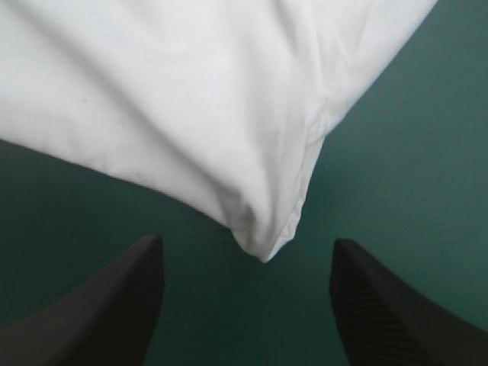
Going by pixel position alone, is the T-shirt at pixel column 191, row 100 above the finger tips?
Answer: yes
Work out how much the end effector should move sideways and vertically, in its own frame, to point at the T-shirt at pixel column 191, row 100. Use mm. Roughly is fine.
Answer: 27 mm to the left, 37 mm up
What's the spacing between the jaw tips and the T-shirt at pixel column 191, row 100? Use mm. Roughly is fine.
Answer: 97 mm
